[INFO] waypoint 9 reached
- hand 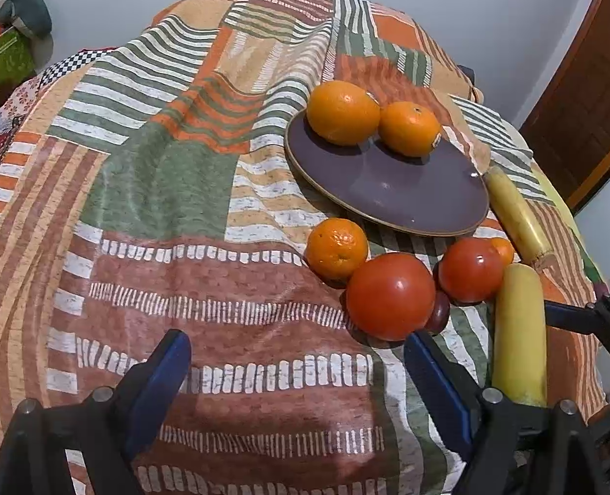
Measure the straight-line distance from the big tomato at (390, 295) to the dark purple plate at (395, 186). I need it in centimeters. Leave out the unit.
13.3

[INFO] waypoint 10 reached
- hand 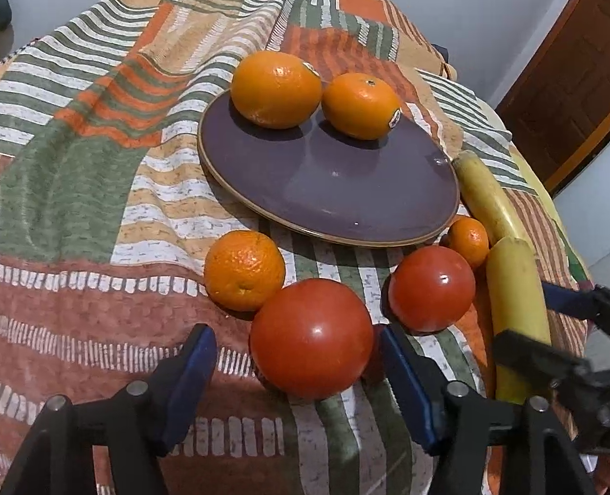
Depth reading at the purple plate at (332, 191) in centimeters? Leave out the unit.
18.9

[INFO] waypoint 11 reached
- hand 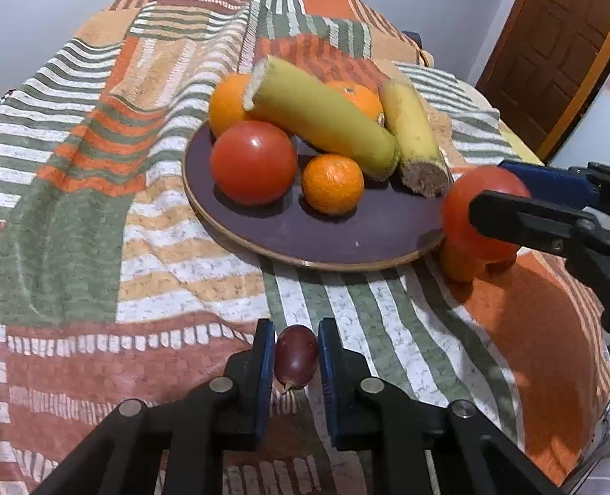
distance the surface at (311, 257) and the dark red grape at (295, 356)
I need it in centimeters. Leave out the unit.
5.1

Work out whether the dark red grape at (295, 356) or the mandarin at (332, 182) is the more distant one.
mandarin

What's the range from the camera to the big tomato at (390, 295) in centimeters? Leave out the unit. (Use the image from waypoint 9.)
14.1

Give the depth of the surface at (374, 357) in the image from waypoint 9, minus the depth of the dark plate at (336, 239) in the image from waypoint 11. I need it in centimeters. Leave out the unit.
-2.4

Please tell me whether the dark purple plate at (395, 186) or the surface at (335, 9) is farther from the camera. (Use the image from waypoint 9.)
surface at (335, 9)

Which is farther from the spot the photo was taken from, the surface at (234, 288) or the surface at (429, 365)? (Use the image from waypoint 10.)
surface at (234, 288)

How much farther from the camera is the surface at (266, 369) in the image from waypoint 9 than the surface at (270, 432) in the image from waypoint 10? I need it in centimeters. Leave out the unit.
4.1

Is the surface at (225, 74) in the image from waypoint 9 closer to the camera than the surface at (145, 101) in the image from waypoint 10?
no

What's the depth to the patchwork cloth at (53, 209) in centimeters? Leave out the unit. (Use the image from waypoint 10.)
12.9

